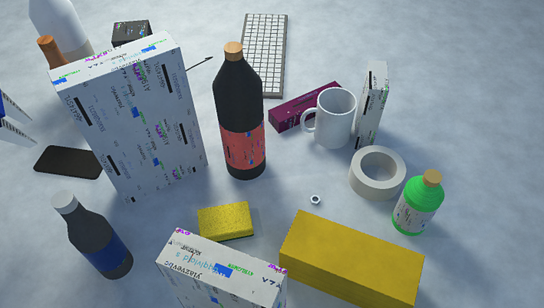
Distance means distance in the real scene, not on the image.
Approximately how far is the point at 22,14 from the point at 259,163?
968 millimetres

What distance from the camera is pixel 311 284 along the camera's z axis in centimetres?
68.9

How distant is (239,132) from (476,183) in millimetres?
525

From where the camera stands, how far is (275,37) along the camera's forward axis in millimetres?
1131

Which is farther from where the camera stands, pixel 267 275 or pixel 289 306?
pixel 289 306

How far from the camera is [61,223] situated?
78.7 centimetres

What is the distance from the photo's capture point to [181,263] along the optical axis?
507 mm

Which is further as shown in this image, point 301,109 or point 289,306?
point 301,109

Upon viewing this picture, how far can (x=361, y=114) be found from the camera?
2.739 ft

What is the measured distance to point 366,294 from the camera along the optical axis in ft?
2.04

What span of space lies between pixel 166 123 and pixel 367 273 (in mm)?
435

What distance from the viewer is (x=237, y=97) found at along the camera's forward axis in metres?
0.66

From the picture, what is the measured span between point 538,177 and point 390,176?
0.32 m

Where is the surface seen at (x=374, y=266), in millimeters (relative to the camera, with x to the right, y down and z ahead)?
(166, 182, 621)

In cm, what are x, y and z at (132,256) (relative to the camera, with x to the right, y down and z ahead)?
(-26.2, 19.3, 73.4)

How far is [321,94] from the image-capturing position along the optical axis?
85.4 cm

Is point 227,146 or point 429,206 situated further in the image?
point 227,146

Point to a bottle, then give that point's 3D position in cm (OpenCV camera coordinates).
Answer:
[93, 236], at (-27.3, 12.7, 60.3)

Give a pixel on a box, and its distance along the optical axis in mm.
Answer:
[371, 103], 776 mm
